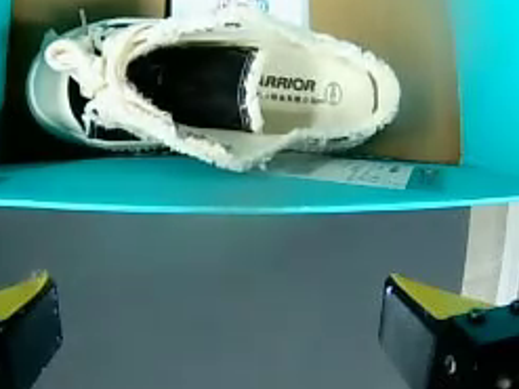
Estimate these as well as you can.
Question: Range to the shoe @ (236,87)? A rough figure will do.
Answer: about 27 centimetres

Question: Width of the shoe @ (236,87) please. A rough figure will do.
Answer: about 9 centimetres

